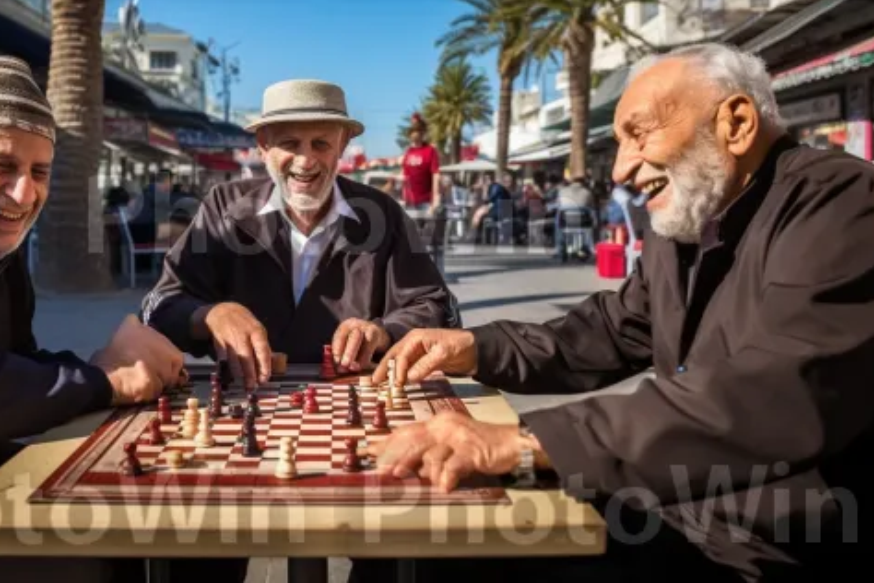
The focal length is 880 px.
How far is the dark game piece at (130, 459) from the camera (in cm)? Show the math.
Edges: (127, 442), (136, 476)
True size ≈ 6.4 cm
Size in pixels = √((136 − 127)² + (476 − 442)²) = 35 px
Distance = focal length × true size / size in pixels = 880 × 6.4 / 35 = 160.9 cm
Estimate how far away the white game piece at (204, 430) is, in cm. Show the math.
Edges: (200, 409), (206, 447)
True size ≈ 8.0 cm
Size in pixels = √((206 − 200)² + (447 − 409)²) = 38 px
Distance = focal length × true size / size in pixels = 880 × 8.0 / 38 = 185.3 cm
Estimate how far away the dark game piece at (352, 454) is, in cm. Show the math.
Edges: (348, 438), (354, 472)
True size ≈ 6.4 cm
Size in pixels = √((354 − 348)² + (472 − 438)²) = 35 px
Distance = focal length × true size / size in pixels = 880 × 6.4 / 35 = 160.9 cm
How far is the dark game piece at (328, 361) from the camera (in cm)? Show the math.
Edges: (326, 344), (329, 379)
True size ≈ 10.6 cm
Size in pixels = √((329 − 326)² + (379 − 344)²) = 35 px
Distance = focal length × true size / size in pixels = 880 × 10.6 / 35 = 266.5 cm
